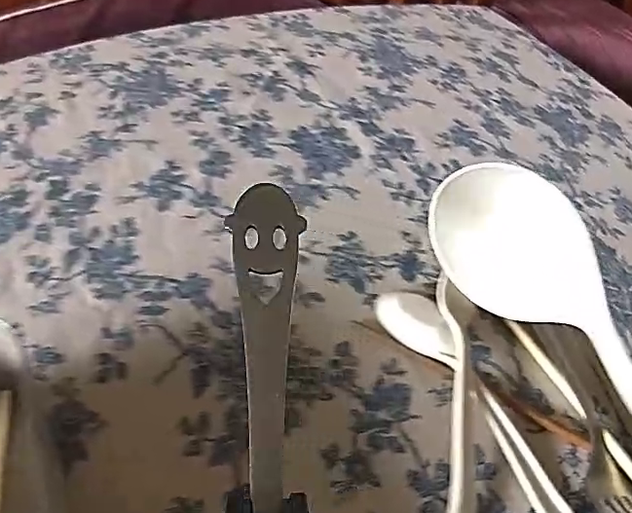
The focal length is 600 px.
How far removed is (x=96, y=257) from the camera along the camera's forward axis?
1.078 ft

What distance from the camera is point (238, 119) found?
1.466 ft

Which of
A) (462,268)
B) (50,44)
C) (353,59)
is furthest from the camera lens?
(50,44)

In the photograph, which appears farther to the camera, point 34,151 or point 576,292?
point 34,151

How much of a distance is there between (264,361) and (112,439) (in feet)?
0.477

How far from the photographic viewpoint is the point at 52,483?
0.224m

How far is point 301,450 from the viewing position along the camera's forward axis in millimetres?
247

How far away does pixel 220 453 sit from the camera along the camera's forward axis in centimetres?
24.3

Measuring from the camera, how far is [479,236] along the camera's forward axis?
197mm

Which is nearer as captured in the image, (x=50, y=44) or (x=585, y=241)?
(x=585, y=241)

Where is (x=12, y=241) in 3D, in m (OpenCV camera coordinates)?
(-0.185, -0.015, 0.336)

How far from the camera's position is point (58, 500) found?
21.8 centimetres

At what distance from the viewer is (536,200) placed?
0.181 m

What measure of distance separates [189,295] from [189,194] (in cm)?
8.9

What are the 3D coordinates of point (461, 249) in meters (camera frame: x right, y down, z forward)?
(0.050, -0.003, 0.203)

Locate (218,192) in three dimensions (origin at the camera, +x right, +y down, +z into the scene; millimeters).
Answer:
(-61, -42, 377)

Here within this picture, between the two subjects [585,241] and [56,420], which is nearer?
[585,241]

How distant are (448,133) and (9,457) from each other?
375mm

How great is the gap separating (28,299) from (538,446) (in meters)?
0.274

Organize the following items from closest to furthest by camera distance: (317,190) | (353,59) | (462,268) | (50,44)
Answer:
(462,268) < (317,190) < (353,59) < (50,44)

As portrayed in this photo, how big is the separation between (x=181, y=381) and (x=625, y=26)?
120.8 cm

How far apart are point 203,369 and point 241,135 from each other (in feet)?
0.690

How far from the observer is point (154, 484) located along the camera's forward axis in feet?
0.753
